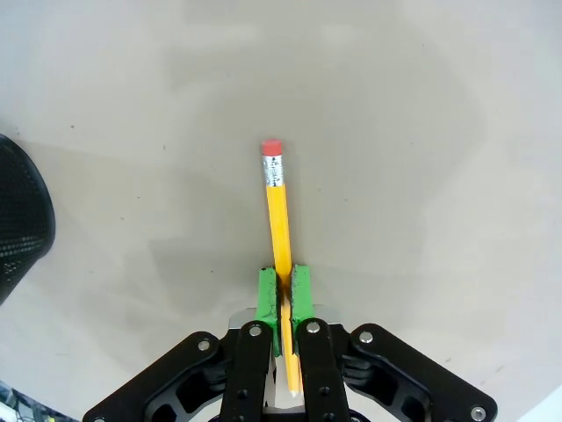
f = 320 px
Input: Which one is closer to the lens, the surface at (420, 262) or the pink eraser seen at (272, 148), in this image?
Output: The pink eraser seen at (272, 148) is closer.
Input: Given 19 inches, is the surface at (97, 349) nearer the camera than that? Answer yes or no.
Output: yes
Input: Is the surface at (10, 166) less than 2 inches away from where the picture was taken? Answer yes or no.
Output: no
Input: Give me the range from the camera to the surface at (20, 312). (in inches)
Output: 7.0 inches from the camera.
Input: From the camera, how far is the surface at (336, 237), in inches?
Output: The camera is 5.6 inches from the surface at (336, 237).
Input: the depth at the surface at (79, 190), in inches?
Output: Looks like 5.1 inches.
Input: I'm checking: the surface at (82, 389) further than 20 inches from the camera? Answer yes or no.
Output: no
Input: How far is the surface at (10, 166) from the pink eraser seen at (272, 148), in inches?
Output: Approximately 4.8 inches.
